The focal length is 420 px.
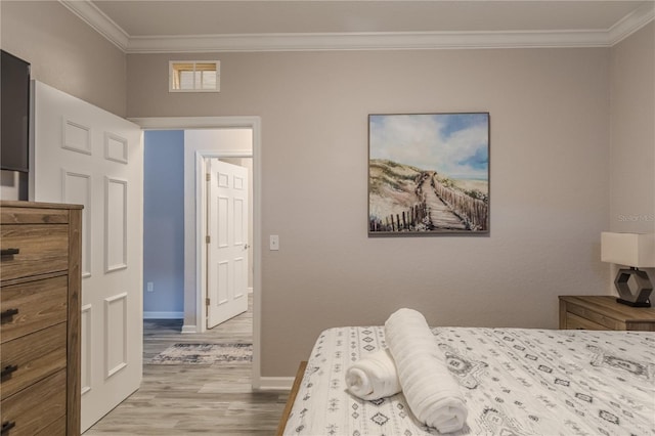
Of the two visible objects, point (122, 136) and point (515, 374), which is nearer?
point (515, 374)

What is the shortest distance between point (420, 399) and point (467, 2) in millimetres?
2449

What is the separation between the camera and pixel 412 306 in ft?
10.4

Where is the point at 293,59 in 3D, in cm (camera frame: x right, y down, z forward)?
(-26, -120, 319)

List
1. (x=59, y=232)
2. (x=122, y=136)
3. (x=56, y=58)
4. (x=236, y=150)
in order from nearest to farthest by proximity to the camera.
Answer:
(x=59, y=232) → (x=56, y=58) → (x=122, y=136) → (x=236, y=150)

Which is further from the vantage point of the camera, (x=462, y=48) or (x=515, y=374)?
(x=462, y=48)

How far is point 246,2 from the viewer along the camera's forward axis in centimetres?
265

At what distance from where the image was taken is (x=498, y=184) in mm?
3143

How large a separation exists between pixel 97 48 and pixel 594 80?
11.6 feet

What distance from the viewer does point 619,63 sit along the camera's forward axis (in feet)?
9.91

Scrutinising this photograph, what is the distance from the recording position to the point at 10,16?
81.0 inches

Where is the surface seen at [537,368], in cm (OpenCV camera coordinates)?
(83, 60, 167)

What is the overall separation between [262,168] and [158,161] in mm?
2747

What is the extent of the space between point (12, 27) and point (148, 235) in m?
3.57

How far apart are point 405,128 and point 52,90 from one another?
2.24 metres

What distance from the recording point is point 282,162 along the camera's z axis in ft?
10.5

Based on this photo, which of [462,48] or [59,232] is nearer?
[59,232]

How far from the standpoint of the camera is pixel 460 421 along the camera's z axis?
1.19m

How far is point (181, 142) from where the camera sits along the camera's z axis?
5.32 m

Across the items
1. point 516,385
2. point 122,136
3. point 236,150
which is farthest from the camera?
point 236,150

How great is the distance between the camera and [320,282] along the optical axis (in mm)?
3193

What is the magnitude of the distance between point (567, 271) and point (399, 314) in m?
1.97

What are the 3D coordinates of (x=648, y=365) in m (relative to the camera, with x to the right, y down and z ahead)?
(1.28, 0.59, 1.67)
